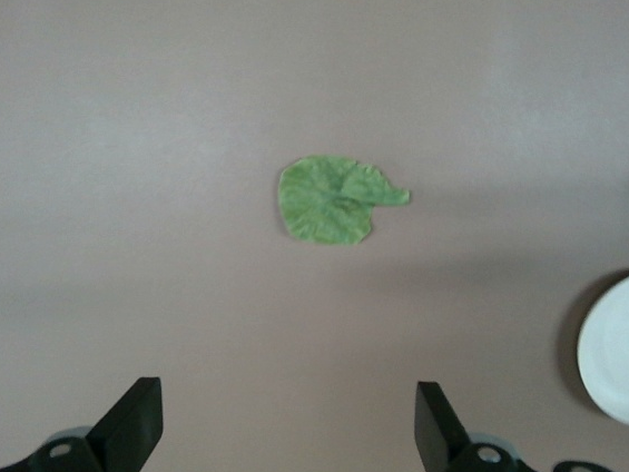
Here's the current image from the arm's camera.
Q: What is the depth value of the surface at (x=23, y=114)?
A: 48.5 centimetres
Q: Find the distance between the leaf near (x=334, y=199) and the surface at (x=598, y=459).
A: 48.2 centimetres
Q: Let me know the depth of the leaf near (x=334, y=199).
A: 49.5 centimetres
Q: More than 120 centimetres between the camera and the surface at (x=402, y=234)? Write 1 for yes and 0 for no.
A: 0
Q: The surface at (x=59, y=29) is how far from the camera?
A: 47.2 centimetres
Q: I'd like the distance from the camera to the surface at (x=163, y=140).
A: 49.0 centimetres
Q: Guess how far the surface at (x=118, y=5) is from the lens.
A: 46.9 centimetres
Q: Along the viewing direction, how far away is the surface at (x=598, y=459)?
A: 55.1 centimetres
